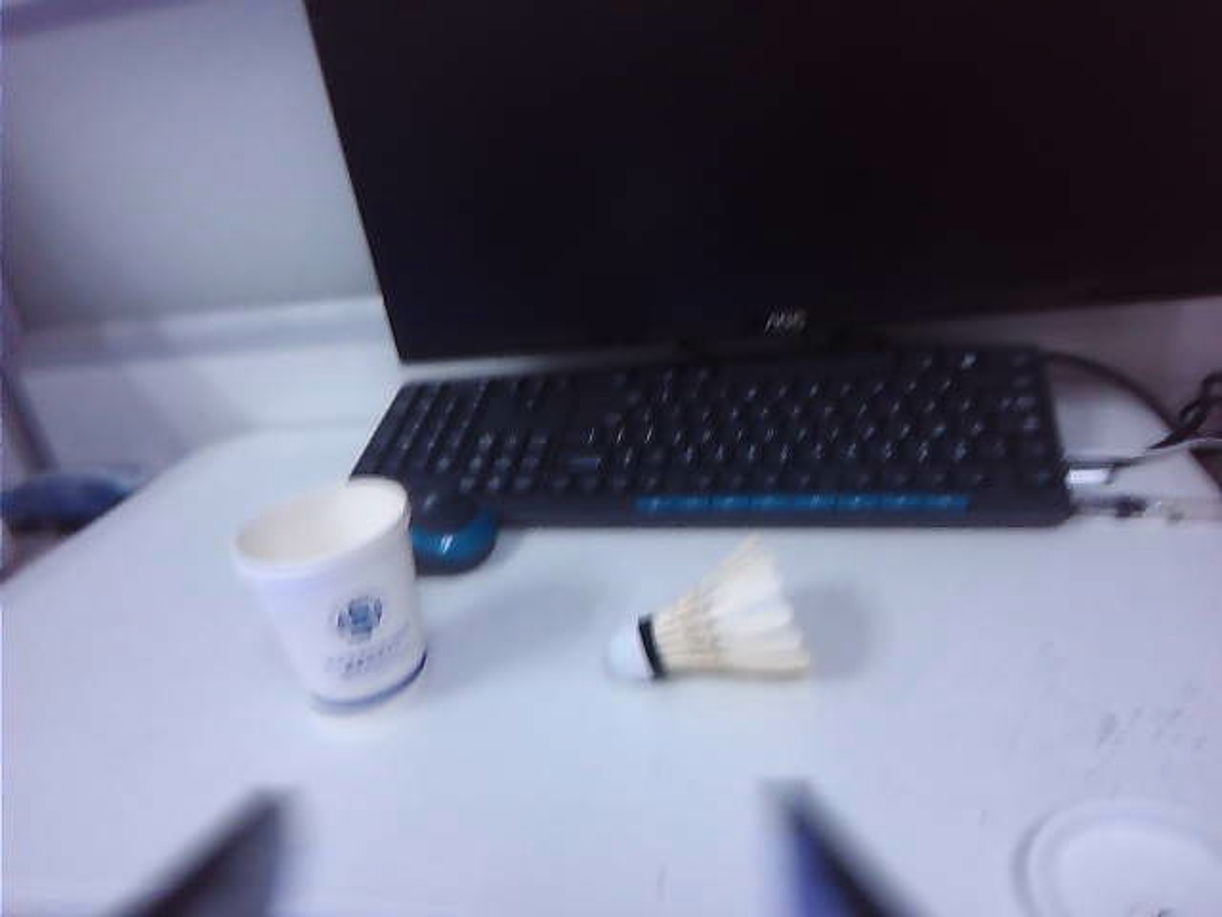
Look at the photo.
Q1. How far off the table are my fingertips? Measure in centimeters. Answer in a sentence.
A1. The fingertips are 19.1 cm off the table.

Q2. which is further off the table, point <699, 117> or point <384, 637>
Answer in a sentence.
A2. Of point <699, 117> and point <384, 637>, point <699, 117> is higher.

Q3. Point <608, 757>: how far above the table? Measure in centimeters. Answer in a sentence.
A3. Relative to the table, the height of point <608, 757> is 0.0 cm.

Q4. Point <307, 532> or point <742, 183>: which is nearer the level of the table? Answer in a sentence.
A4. Of point <307, 532> and point <742, 183>, point <307, 532> is lower.

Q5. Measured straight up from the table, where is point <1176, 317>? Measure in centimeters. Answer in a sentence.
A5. Point <1176, 317> is 4.6 cm above the table.

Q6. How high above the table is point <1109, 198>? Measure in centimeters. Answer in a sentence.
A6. Measured up from the table, point <1109, 198> is at 14.5 cm.

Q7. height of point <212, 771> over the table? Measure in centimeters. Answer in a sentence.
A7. Measured up from the table, point <212, 771> is at 0.0 cm.

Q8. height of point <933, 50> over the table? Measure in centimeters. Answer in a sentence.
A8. Relative to the table, the height of point <933, 50> is 23.3 cm.

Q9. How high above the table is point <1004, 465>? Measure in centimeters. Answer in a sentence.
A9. Point <1004, 465> is 2.8 cm above the table.

